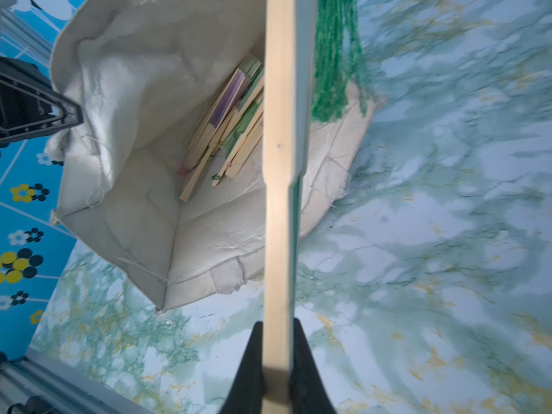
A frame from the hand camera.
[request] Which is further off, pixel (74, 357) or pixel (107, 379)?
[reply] pixel (74, 357)
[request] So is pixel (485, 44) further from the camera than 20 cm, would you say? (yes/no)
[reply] Yes.
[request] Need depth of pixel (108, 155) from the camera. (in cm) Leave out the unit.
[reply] 21.3
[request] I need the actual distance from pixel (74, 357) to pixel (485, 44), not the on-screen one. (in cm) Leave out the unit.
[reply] 81.0
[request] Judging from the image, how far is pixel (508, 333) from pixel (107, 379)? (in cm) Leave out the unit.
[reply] 51.8
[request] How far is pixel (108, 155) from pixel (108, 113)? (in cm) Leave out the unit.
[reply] 3.6
